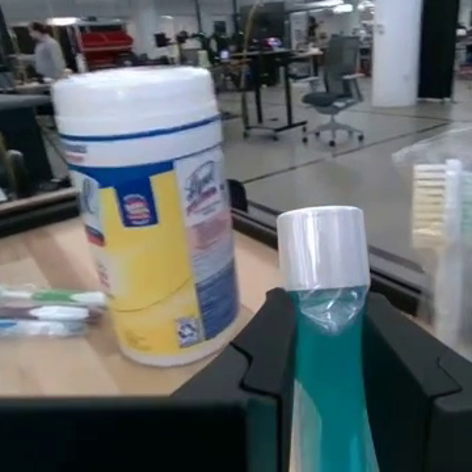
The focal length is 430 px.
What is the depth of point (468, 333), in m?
0.145
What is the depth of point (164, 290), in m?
0.302
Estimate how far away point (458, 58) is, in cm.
611.2
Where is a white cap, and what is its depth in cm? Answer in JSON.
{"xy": [321, 240], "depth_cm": 10.0}
